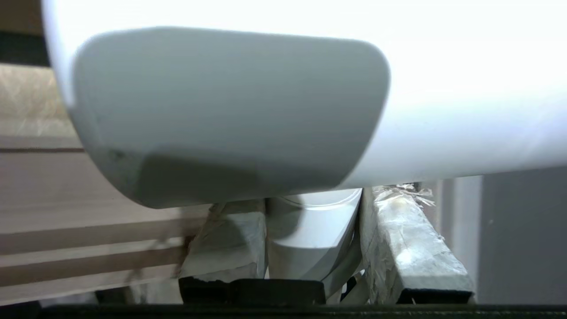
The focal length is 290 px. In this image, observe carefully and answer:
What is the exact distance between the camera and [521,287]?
0.43 m

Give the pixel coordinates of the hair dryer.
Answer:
(231, 115)

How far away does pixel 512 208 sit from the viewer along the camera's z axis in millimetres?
420

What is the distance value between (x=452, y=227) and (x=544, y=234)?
0.11m

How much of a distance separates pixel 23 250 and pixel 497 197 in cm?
77.4

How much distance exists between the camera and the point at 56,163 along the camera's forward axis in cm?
53.7

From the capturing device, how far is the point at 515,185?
0.41 m

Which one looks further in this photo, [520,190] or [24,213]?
[24,213]

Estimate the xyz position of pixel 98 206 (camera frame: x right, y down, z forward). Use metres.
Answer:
(-0.374, 0.091, 0.568)

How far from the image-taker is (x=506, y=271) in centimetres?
43.8

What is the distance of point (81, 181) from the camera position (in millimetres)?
555

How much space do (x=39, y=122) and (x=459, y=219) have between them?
0.76m

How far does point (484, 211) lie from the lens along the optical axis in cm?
44.1

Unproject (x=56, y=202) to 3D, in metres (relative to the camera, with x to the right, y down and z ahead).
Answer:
(-0.437, 0.078, 0.541)

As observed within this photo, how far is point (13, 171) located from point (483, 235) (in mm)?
817

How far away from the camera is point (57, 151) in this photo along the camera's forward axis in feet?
1.76
